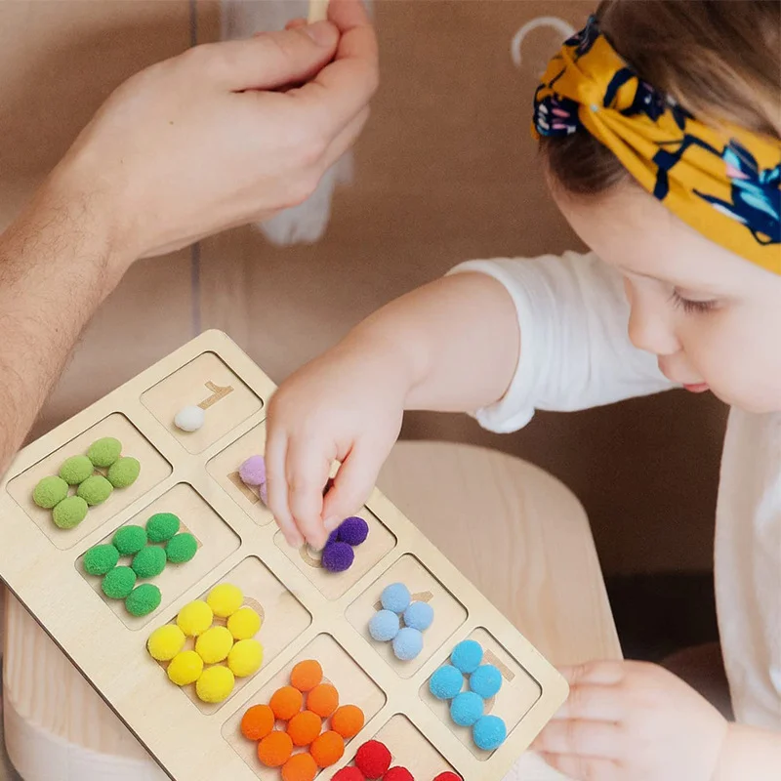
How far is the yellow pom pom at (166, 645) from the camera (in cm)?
48.4
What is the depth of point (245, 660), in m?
0.494
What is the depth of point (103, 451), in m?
0.539
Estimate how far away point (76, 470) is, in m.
0.528
